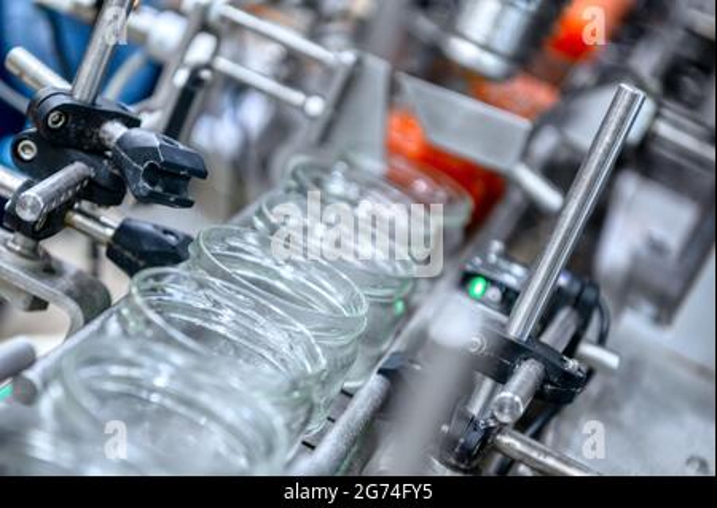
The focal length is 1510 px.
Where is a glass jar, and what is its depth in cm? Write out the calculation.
Position in the image: (163, 411)
Edge pixels: (54, 379), (284, 446)
Size in pixels = sqrt((284 - 54)^2 + (446 - 379)^2) = 240 px
Actual size: about 7.6 cm
Distance from the camera = focal length * actual size / size in pixels = 1510 * 7.6 / 240 = 47.8 cm
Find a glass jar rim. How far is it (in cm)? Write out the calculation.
Position in the image: (177, 386)
Edge pixels: (64, 357), (282, 430)
Size in pixels = sqrt((282 - 64)^2 + (430 - 357)^2) = 230 px
Actual size: about 7.3 cm
Distance from the camera = focal length * actual size / size in pixels = 1510 * 7.3 / 230 = 47.9 cm
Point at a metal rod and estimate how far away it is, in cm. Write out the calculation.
Position in the image: (577, 209)
Edge pixels: (517, 336), (634, 88)
Size in pixels = sqrt((634 - 517)^2 + (336 - 88)^2) = 274 px
Actual size: about 9.6 cm
Distance from the camera = focal length * actual size / size in pixels = 1510 * 9.6 / 274 = 52.9 cm
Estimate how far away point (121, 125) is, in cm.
57.3
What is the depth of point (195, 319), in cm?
53.4
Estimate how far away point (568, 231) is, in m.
0.526
